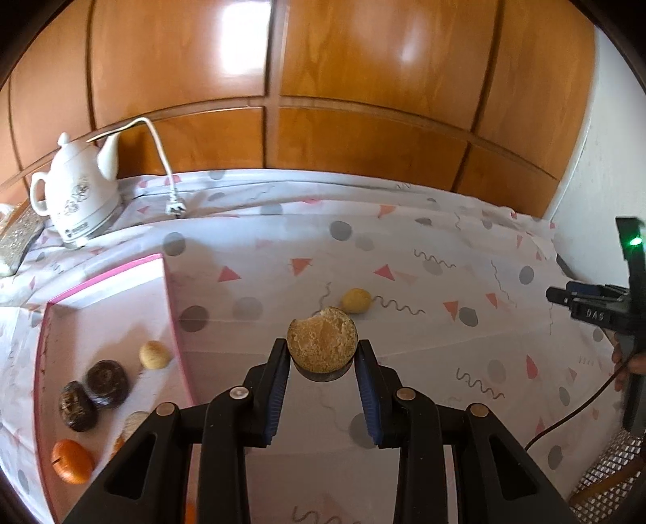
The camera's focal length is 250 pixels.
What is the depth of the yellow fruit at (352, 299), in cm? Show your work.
Physical size ≈ 3.0 cm
Edges: (344, 293), (368, 310)
Apparent size = √((368 − 344)² + (310 − 293)²) = 29 px
Depth = focal length × physical size ÷ apparent size = 250 × 3.0 ÷ 29 = 25.9 cm
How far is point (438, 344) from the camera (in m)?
0.231
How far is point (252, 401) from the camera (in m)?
0.072
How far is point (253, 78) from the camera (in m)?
0.282
